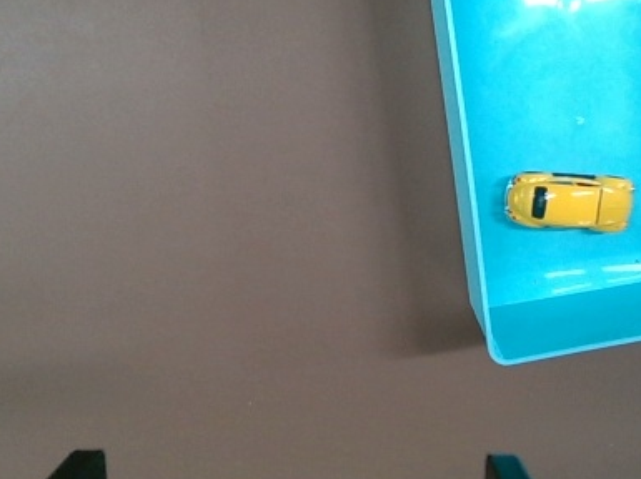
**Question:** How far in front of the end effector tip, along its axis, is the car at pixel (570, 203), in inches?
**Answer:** approx. 14.8 in

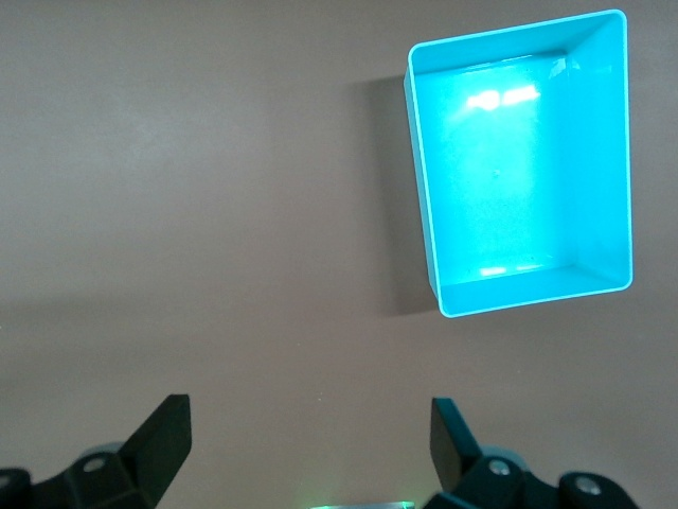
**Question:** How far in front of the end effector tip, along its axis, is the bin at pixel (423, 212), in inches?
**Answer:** approx. 15.8 in

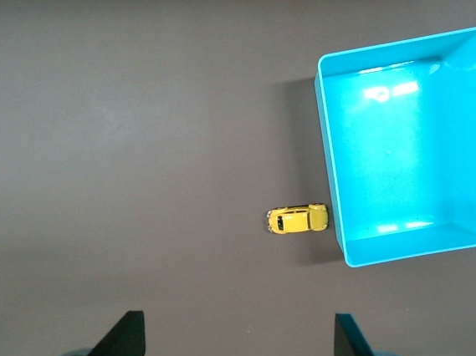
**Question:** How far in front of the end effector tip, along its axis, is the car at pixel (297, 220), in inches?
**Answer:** approx. 16.1 in

